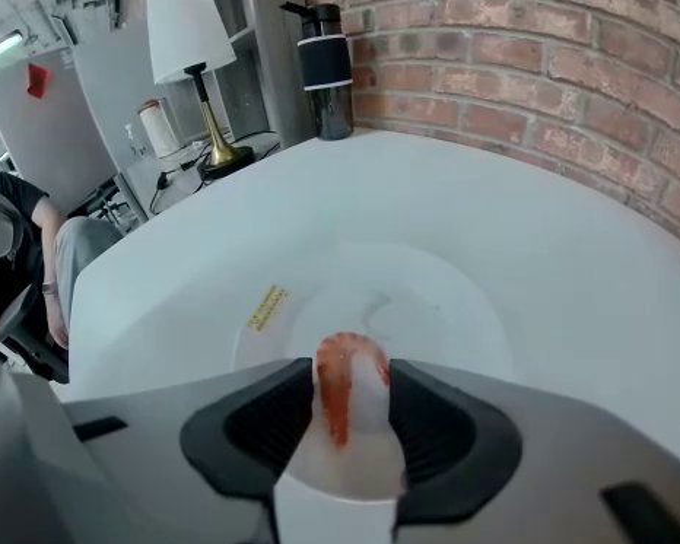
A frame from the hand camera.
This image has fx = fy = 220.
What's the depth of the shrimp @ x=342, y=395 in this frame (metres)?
0.107 meters
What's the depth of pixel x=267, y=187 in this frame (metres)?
0.277 meters
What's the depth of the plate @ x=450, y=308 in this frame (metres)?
0.124 meters
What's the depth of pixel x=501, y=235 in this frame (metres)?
0.169 meters
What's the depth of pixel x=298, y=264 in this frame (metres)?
0.158 meters
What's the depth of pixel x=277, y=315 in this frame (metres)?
0.135 meters
